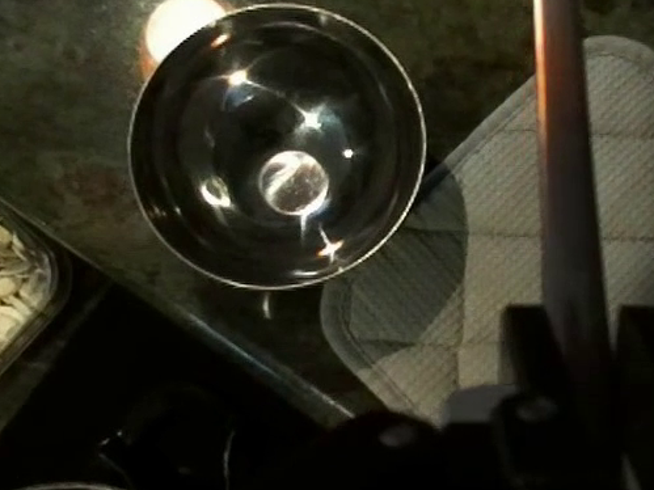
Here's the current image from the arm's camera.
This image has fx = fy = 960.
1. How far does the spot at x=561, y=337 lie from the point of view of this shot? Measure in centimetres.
Roughly 15.4 cm from the viewpoint.
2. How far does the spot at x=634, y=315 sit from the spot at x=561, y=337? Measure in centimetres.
I'd say 1.4 cm.
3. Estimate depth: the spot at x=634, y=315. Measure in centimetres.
Depth: 15.7 cm.
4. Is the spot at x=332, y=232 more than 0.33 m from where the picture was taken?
yes
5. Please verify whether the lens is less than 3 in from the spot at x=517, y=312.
no
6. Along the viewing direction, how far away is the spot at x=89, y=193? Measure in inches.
It's about 18.1 in away.
